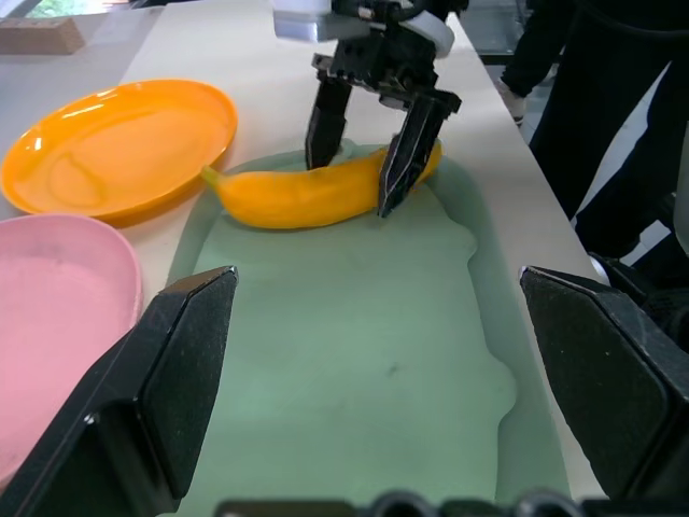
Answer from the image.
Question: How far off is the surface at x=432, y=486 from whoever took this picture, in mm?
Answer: 181 millimetres.

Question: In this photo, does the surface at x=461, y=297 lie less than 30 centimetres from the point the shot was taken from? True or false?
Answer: True.

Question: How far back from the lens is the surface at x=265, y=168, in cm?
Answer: 33.6 centimetres.

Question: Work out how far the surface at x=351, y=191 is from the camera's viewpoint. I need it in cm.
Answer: 27.2 centimetres.

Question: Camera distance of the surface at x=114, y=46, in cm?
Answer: 55.2 centimetres.

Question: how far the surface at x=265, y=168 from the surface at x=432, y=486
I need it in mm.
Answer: 250 millimetres.

